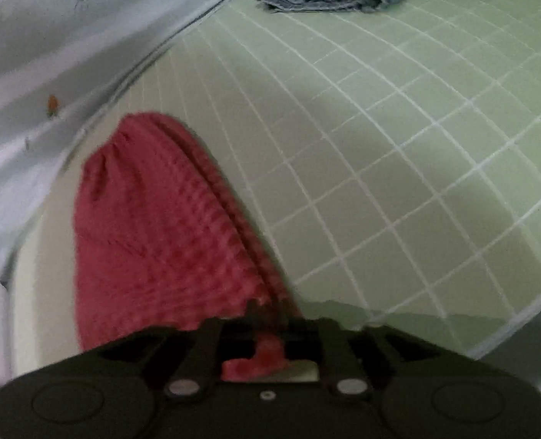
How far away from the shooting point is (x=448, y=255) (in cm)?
14.0

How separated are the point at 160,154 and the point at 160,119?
7.5 cm

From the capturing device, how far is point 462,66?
0.570 ft

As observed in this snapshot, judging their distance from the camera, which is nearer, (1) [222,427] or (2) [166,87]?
(1) [222,427]

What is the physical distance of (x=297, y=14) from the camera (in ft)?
1.014

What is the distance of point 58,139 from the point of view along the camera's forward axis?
1.662 ft

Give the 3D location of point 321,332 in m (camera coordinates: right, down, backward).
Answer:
(0.016, 0.035, -0.082)

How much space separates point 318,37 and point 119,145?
294 mm

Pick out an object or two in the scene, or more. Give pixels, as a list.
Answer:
- pale sheet [34, 45]

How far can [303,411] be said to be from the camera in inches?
1.81

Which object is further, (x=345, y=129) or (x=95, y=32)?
(x=95, y=32)

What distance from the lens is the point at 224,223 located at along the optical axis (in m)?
0.211

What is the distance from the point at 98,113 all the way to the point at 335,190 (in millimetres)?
570

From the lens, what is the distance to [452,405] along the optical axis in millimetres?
40

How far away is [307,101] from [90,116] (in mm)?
526

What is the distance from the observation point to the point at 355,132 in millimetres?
201

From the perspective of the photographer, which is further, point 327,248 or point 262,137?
point 262,137

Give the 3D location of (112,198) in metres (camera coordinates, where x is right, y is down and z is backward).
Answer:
(-0.189, -0.026, -0.303)
